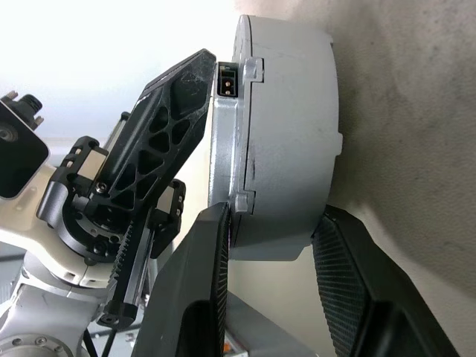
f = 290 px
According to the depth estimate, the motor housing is 0.08 m from the camera.
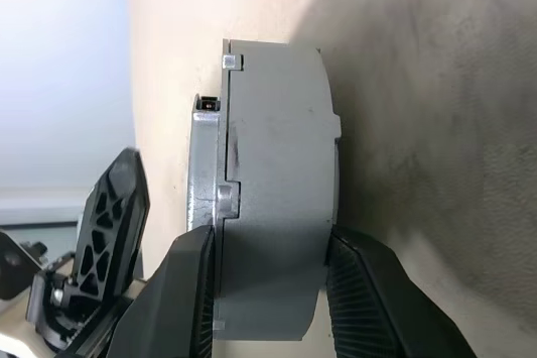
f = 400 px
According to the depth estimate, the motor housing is 0.09 m from the camera.
